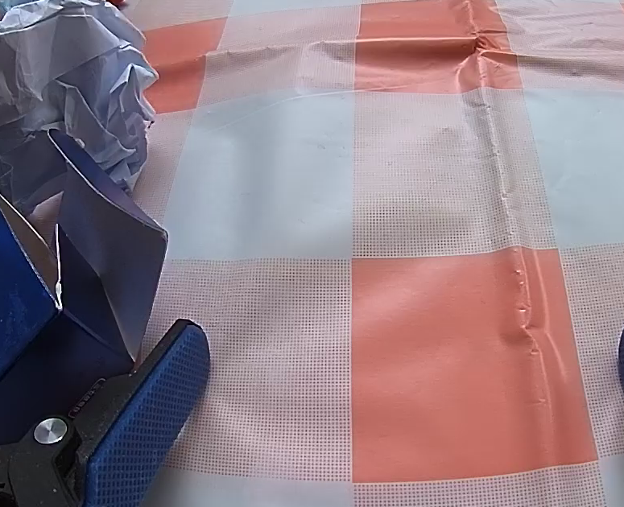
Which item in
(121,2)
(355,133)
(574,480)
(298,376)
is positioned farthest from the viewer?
(121,2)

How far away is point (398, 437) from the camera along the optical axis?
0.102 m

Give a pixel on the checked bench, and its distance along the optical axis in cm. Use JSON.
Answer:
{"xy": [417, 179], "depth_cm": 13.3}

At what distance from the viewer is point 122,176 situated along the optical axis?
145mm

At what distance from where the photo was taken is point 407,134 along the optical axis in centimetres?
14.0

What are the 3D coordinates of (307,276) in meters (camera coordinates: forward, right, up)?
(0.125, -0.001, -0.006)

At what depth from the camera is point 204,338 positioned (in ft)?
0.380

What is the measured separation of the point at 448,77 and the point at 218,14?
104 mm

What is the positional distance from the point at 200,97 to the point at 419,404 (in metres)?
0.122

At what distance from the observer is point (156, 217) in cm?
14.3

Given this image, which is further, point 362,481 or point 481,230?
point 481,230

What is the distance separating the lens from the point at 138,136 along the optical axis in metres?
0.147

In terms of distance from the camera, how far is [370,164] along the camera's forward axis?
0.452 feet

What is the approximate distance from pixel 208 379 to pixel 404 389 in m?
0.046

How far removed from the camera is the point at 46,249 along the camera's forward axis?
9.9 cm

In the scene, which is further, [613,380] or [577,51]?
[577,51]

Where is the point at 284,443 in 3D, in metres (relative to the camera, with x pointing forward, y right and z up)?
(0.106, -0.008, -0.042)

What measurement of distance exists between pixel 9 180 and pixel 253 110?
8.1cm
